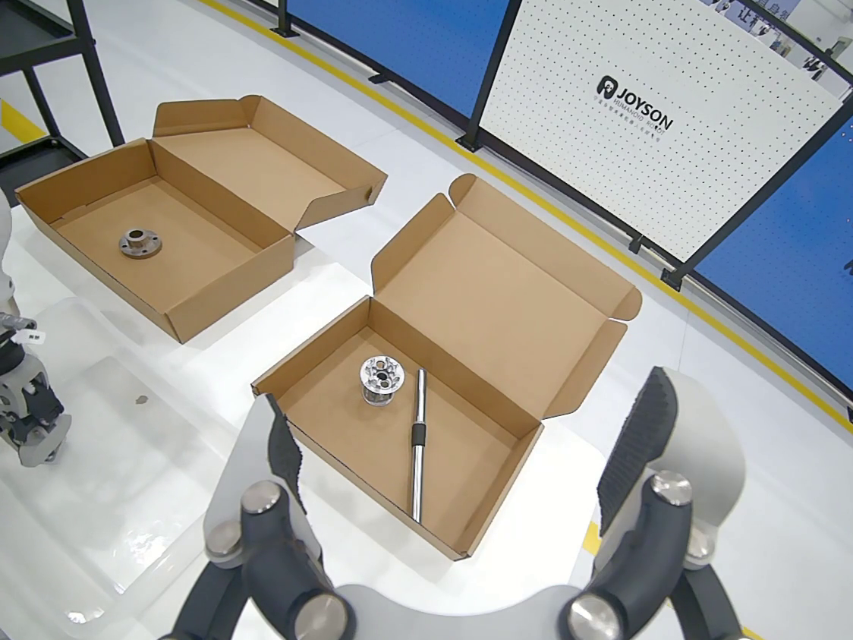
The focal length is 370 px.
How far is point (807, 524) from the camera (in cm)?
130.5
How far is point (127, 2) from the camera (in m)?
1.478
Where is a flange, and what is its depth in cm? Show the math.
Position in the image: (138, 246)
Opposite edges: (119, 244), (162, 244)
Apparent size = 162 - 119 = 43 px
Actual size ≈ 5.6 cm
Depth = focal length × actual size / apparent size = 370 × 5.6 / 43 = 48.2 cm
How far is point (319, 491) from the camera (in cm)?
43.8
